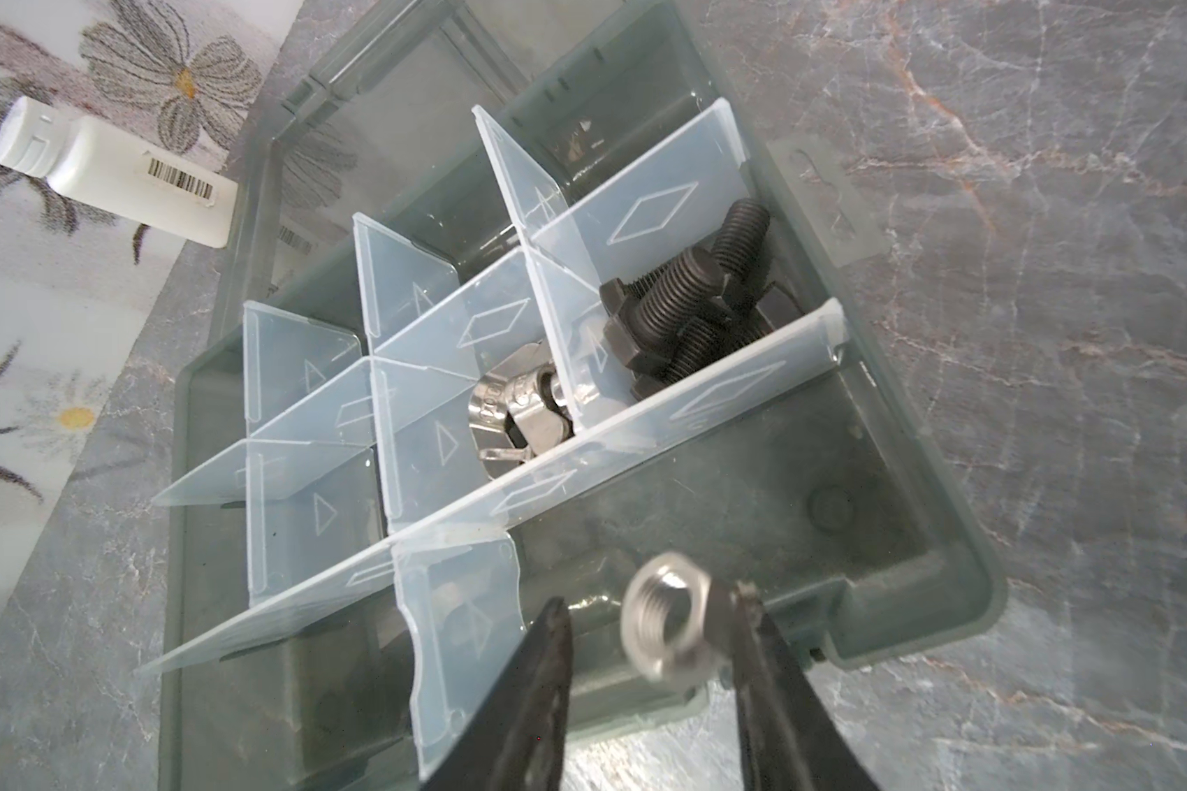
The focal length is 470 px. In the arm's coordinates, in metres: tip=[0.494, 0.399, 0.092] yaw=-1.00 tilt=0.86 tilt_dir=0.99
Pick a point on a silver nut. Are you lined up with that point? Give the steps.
Silver nut: pixel (668, 624)
Going straight down, the gripper lands at: (686, 604)
Error right in the picture ≈ -0.005 m
Error up in the picture ≈ -0.004 m
Picture right, in the arm's axes = (cos(yaw), sin(yaw)) = (cos(-1.00), sin(-1.00)) = (0.540, -0.841)
Picture up, in the arm's axes = (-sin(yaw), cos(yaw)) = (0.841, 0.540)
Move = error right × picture right + error up × picture up = -0.005 × (0.540, -0.841) + (-0.004) × (0.841, 0.540) = (-0.006, 0.002) m
New position = tip + move = (0.494, 0.399) + (-0.006, 0.002) = (0.488, 0.401) m
Length of the move = √((-0.006)² + 0.002²) = 0.006 m
Lined up (within 0.02 m)? 0.006 < 0.02, so yes
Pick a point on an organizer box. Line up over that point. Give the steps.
Organizer box: pixel (796, 505)
Going straight down, the gripper lands at: (686, 604)
Error right in the picture ≈ 0.021 m
Error up in the picture ≈ 0.022 m
Picture right, in the arm's axes = (cos(yaw), sin(yaw)) = (cos(-1.00), sin(-1.00)) = (0.540, -0.841)
Picture up, in the arm's axes = (-sin(yaw), cos(yaw)) = (0.841, 0.540)
Move = error right × picture right + error up × picture up = 0.021 × (0.540, -0.841) + 0.022 × (0.841, 0.540) = (0.030, -0.006) m
New position = tip + move = (0.494, 0.399) + (0.030, -0.006) = (0.524, 0.393) m
Length of the move = √(0.030² + (-0.006)²) = 0.031 m
Lined up before the move (within 0.02 m)? 0.031 ≥ 0.02, so no
